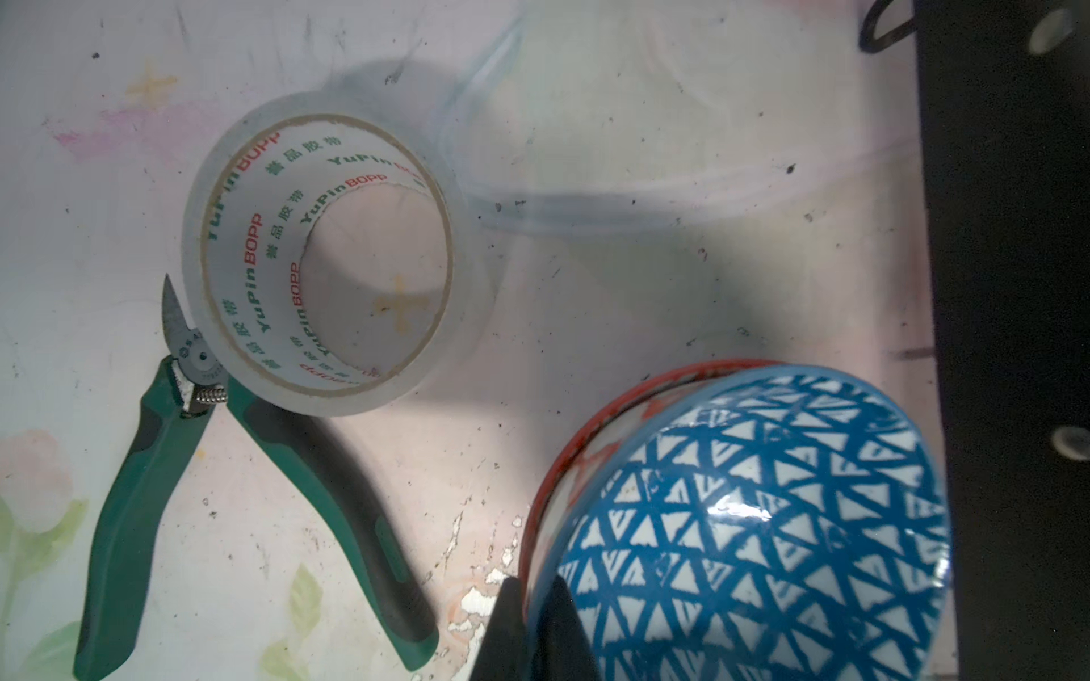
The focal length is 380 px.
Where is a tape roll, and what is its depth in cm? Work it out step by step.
Pixel: (312, 147)
Edge pixels: (187, 293), (466, 212)
Span in the image = √((466 − 187)² + (293 − 212)²) = 291 px
Real span ≈ 9.2 cm
Distance = focal length × real span / span in the image = 380 × 9.2 / 291 = 12.0 cm
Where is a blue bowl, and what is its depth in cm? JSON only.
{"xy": [751, 554], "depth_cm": 13.8}
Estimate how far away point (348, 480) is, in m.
0.16
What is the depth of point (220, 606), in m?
0.18
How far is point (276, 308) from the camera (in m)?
0.15
